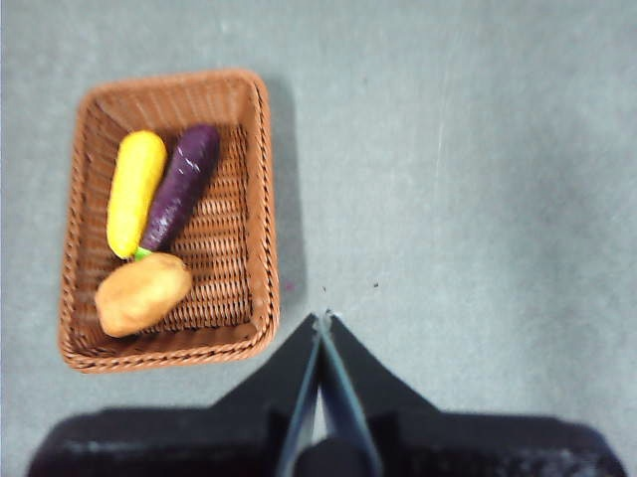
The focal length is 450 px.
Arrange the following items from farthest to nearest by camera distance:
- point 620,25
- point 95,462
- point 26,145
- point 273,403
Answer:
point 620,25 → point 26,145 → point 273,403 → point 95,462

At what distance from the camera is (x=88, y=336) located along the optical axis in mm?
398

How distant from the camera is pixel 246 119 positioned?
0.479m

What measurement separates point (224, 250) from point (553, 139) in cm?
37.7

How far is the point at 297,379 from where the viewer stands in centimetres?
8.9

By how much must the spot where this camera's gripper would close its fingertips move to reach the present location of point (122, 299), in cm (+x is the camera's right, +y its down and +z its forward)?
(-17.3, 2.7, 25.0)

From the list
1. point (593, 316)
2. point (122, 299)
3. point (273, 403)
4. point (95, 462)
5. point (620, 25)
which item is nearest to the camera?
point (95, 462)

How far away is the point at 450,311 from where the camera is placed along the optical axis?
447mm

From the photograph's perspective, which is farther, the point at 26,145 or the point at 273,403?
the point at 26,145

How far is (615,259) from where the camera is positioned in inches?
18.08

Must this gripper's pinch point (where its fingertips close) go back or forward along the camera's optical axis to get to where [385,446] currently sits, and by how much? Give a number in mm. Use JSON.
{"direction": "back", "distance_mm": 72}

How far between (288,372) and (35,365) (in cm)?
45.2

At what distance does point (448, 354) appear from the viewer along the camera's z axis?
436mm

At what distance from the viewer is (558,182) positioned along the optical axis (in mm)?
483

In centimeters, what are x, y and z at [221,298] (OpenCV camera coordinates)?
(-10.4, 6.1, 44.5)

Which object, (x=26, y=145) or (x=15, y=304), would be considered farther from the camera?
(x=26, y=145)

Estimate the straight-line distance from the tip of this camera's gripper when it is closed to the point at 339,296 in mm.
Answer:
321

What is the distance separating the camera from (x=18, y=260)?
467 millimetres

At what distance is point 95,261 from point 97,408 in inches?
5.50

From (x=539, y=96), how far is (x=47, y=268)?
566 millimetres

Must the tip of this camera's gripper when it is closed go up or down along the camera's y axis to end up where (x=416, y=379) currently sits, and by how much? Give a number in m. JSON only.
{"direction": "down", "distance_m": 0.110}

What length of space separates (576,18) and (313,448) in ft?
2.077

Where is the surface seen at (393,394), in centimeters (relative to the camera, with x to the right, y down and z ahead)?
(1.3, 3.0, 8.5)

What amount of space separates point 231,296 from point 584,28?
518 millimetres

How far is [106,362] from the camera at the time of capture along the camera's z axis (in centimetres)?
37.6

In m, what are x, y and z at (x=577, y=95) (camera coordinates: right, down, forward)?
(0.285, -0.161, 0.512)

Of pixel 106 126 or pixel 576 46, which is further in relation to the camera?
pixel 576 46
